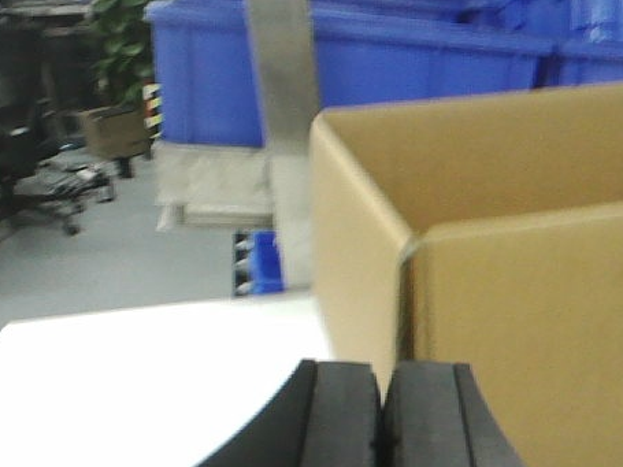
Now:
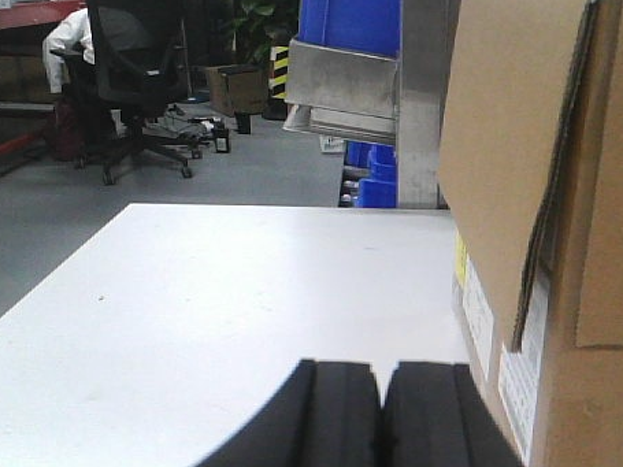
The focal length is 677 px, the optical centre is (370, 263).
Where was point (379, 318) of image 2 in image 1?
hidden
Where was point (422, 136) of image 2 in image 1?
[300, 223]
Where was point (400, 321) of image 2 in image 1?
hidden
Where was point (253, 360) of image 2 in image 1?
out of view
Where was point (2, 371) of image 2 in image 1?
out of view
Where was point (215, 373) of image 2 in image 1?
out of view
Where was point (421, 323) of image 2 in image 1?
hidden
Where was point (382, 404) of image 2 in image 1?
on the gripper
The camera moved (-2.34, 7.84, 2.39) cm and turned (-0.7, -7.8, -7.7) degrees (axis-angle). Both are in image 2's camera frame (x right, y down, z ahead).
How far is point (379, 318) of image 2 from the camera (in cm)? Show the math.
Match in image 1: hidden, so can't triangulate
Depth by eye ≈ 53.0 cm
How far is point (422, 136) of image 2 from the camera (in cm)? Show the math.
Match in image 1: (300, 223)
Lens distortion: small
Without the rotation = (300, 223) rotated by (0.7, 7.8, 7.7) degrees = (399, 212)
Disparity in y = 212 - 136 = 76 px
Pixels from centre = 212 - 263 = -51 px
Depth = (focal length * move down - pixels from centre * move ahead) / disparity = (677 * 7.84 - (-51) * 2.39) / 76 = (5307.68 - (-121.89)) / 76 = 5429.57 / 76 = 71.4 cm
